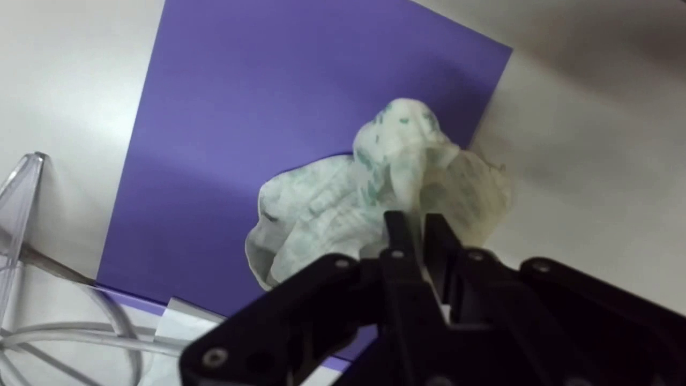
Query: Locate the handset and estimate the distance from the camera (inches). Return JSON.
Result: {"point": null, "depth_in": null}
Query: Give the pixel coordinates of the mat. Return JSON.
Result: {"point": [241, 96]}
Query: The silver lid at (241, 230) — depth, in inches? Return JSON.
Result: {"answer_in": null}
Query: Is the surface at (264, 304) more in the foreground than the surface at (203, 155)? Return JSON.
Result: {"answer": true}
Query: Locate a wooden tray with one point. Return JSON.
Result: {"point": null}
